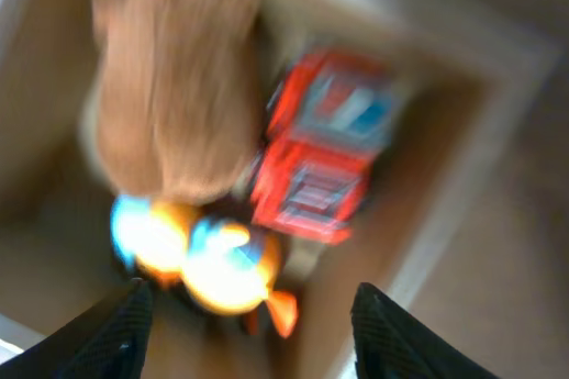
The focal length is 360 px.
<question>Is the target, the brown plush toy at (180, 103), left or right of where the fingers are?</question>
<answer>Left.</answer>
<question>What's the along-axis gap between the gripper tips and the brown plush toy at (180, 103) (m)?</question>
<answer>~0.090 m.</answer>
